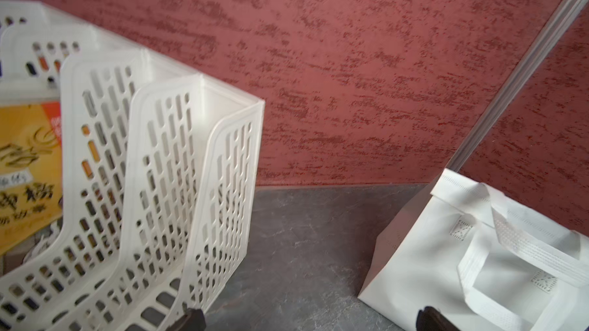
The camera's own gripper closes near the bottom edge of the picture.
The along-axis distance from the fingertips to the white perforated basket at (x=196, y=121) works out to twenty-one centimetres.
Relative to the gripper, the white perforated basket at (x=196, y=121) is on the left.
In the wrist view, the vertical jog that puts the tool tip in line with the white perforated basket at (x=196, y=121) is four centimetres up.
